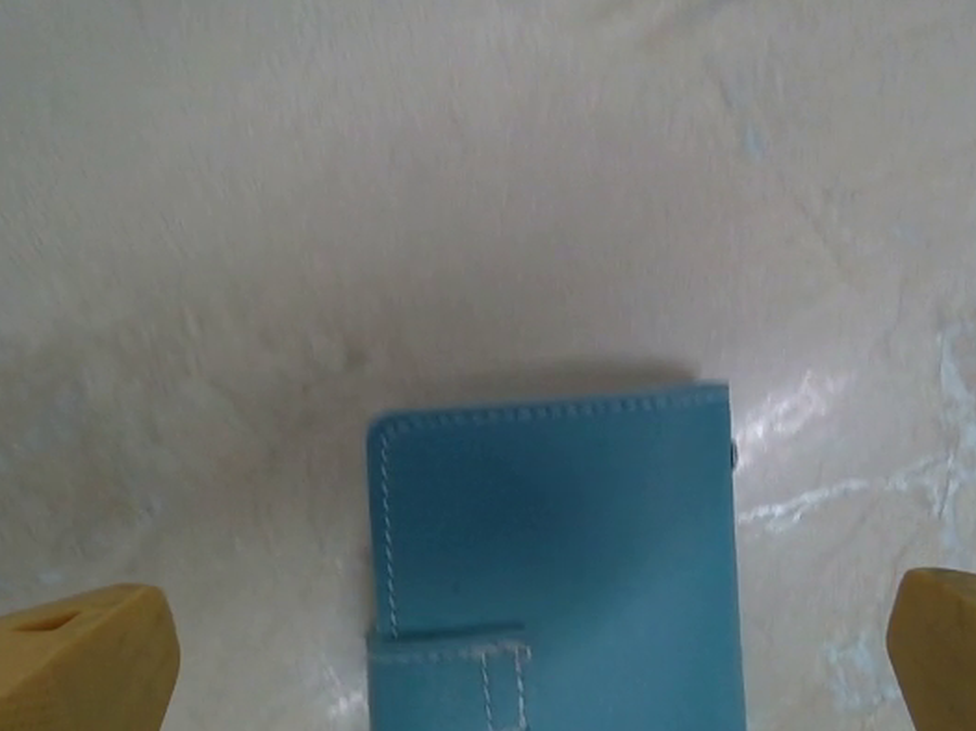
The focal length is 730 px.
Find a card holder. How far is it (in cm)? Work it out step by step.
Location: (563, 553)
Edge pixels: (374, 603), (738, 587)
Apparent size = sqrt((738 - 374)**2 + (603 - 587)**2) = 364 px
True size ~ 7.4 cm
Distance = focal length * true size / apparent size = 730 * 7.4 / 364 = 14.8 cm
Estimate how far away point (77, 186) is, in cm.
13.8
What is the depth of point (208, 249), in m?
0.14
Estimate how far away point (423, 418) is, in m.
0.13
